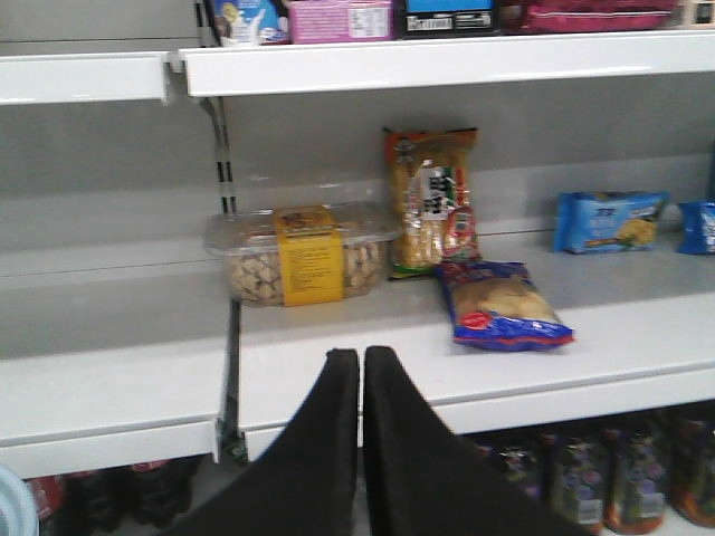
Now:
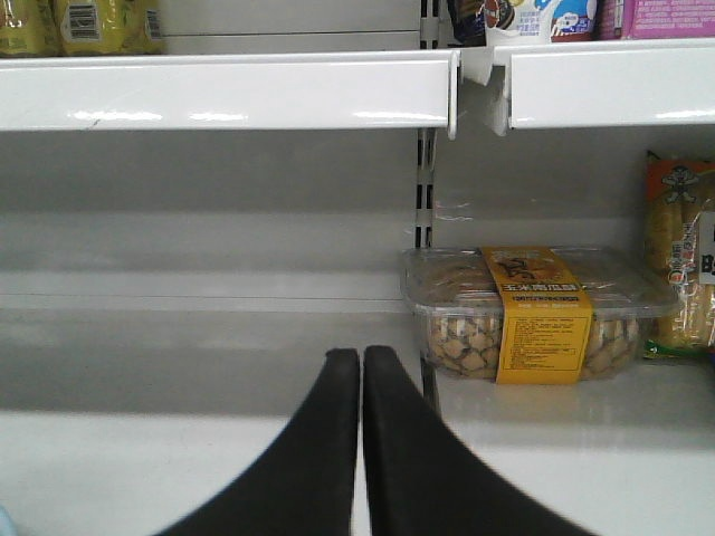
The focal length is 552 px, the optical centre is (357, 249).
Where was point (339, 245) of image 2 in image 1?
[157, 218]
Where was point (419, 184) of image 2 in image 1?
[218, 162]
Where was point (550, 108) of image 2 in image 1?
[214, 86]
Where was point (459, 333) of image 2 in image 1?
[251, 269]
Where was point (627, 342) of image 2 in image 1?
[373, 263]
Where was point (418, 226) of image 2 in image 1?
[223, 196]
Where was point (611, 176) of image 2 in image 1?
[364, 148]
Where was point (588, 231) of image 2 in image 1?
[354, 191]
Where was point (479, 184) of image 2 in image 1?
[268, 160]
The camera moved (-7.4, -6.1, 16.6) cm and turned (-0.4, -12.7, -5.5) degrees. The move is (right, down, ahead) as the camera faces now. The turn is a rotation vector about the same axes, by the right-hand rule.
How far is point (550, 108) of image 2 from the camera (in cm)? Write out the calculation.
In image 1: (214, 86)
Lens distortion: small
With the camera's turn undone = (214, 86) rotated by (0.4, 12.7, 5.5) degrees = (355, 80)
Disparity in x = 355 - 550 = -195 px
Pixels from centre = 355 - 357 = -2 px
Depth = (focal length · move right - pixels from centre · move ahead) / disparity = (552 · (-7.4) - (-2) · 16.6) / (-195) = (-4084.8 - (-33.2)) / (-195) = -4051.6 / (-195) = 20.8 cm
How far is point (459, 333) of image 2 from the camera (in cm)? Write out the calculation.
In image 1: (251, 269)
Lens distortion: small
With the camera's turn undone = (251, 269) rotated by (0.4, 12.7, 5.5) degrees = (373, 261)
Disparity in x = 373 - 459 = -86 px
Pixels from centre = 373 - 357 = 16 px
Depth = (focal length · move right - pixels from centre · move ahead) / disparity = (552 · (-7.4) - 16 · 16.6) / (-86) = (-4084.8 - 265.6) / (-86) = -4350.4 / (-86) = 50.6 cm
